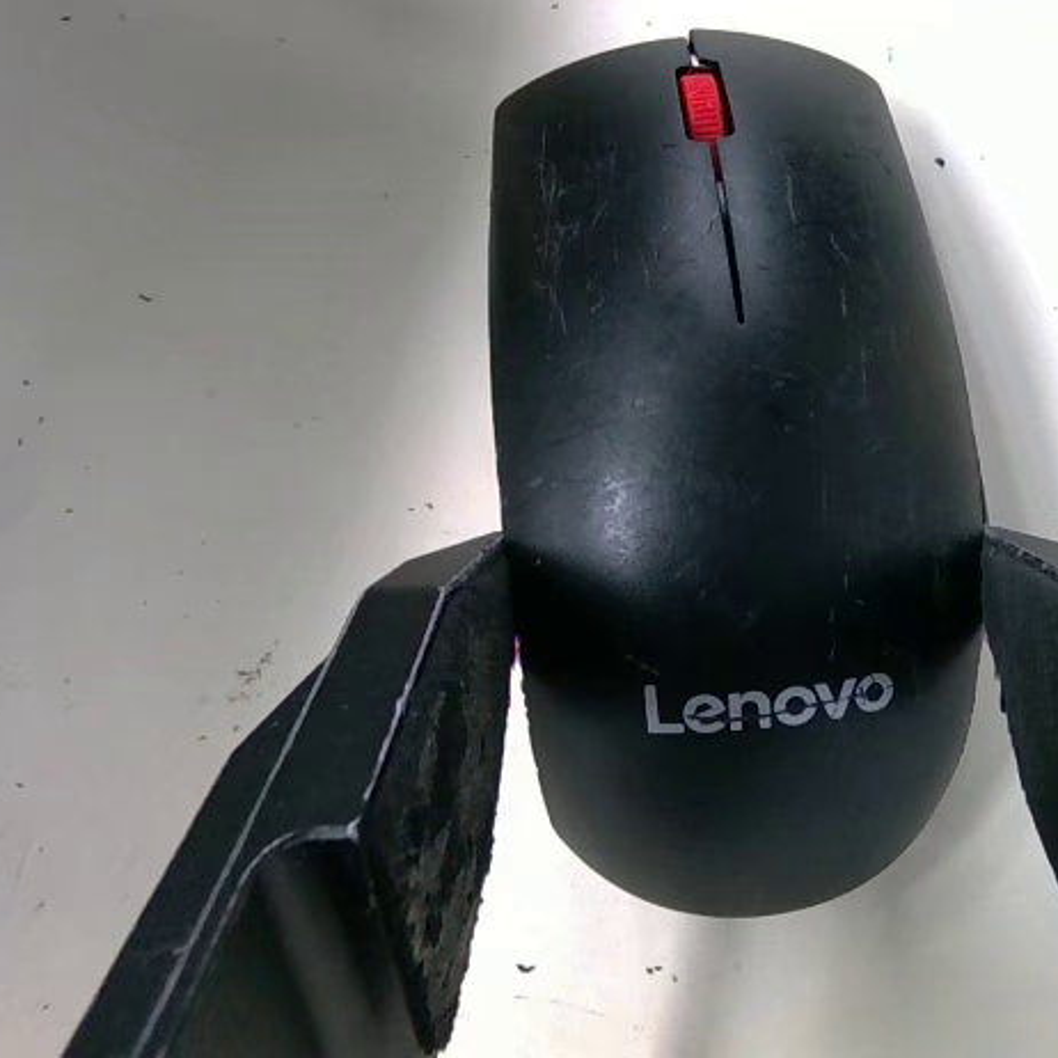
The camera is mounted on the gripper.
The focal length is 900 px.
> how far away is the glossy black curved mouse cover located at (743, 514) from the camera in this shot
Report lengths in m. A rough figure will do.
0.10 m
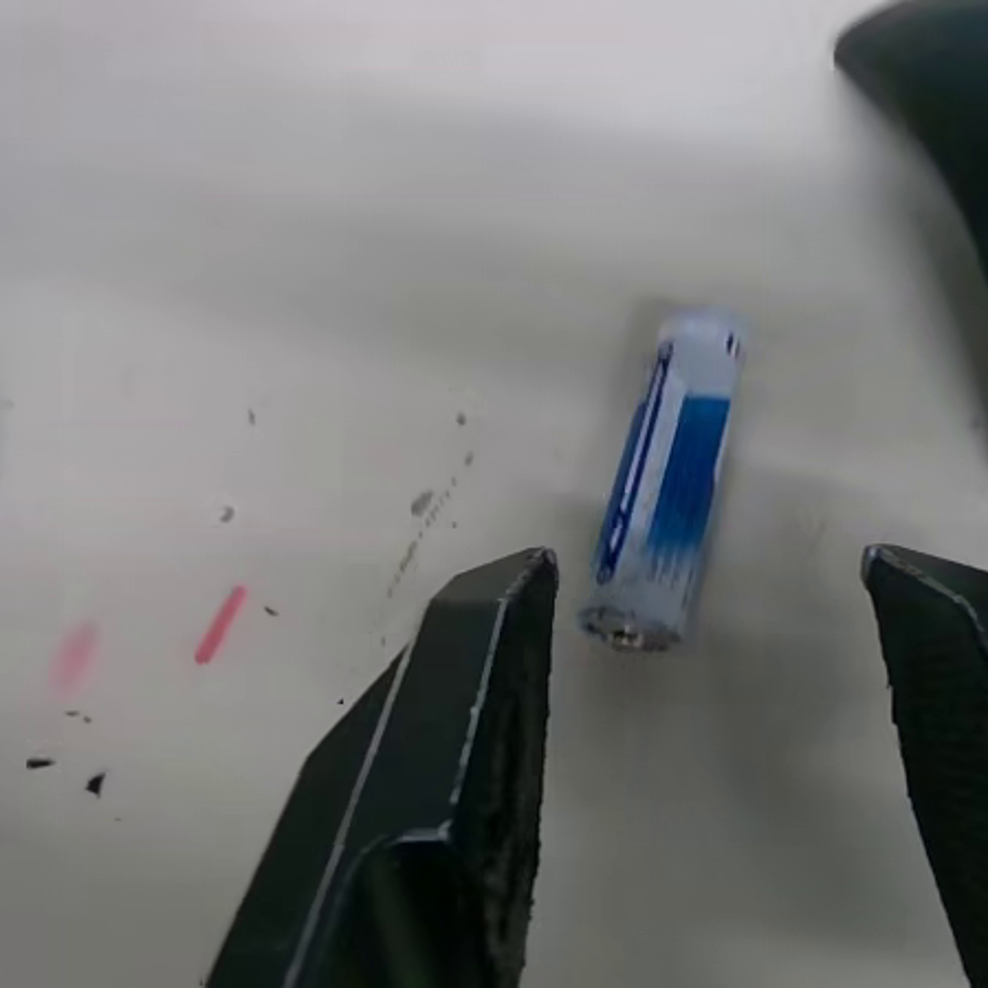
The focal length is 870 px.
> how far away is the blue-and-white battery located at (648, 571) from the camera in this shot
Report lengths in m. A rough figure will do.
0.11 m
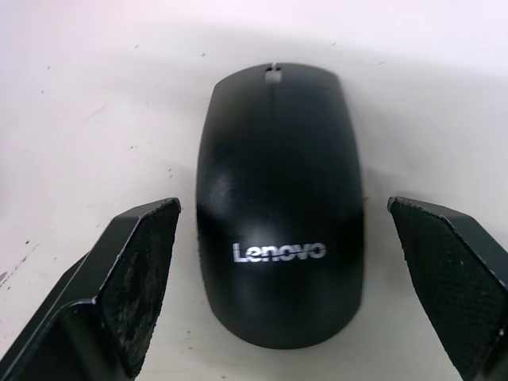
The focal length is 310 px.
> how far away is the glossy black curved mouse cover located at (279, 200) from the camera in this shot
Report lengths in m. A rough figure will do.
0.10 m
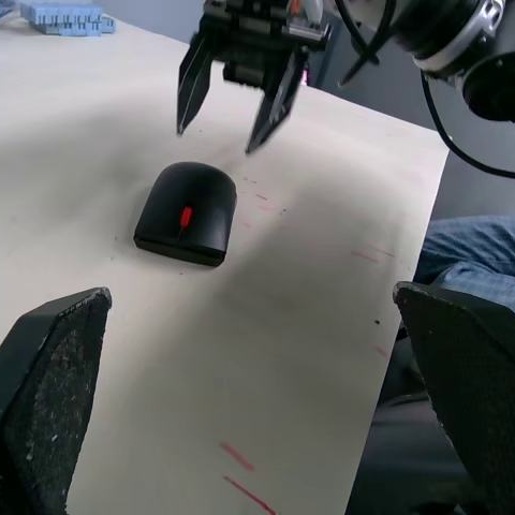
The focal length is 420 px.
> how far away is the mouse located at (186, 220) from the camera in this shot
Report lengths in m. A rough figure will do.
0.27 m
